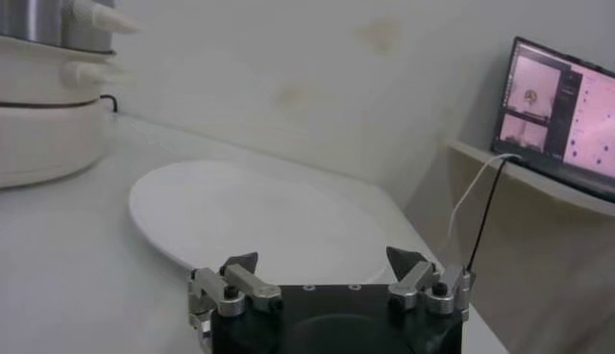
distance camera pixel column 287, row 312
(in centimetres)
Looks like 14.5cm.
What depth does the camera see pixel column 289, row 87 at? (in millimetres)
Close to 709mm.
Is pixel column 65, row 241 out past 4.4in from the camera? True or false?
true
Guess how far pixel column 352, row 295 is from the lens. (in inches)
That's 6.2in.
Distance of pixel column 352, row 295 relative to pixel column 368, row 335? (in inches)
Roughly 1.2in.
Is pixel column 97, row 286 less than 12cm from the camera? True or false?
false
